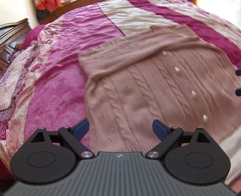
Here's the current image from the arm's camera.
direct distance the whole cardigan seen at 150,84–the bed seen at 60,78: 11.8 inches
line length the surface at 41,125 to the surface at 101,145: 7.5 inches
camera-to-surface at 101,145 distance: 7.1 inches
closer one (the bed seen at 60,78, the whole cardigan seen at 150,84): the whole cardigan
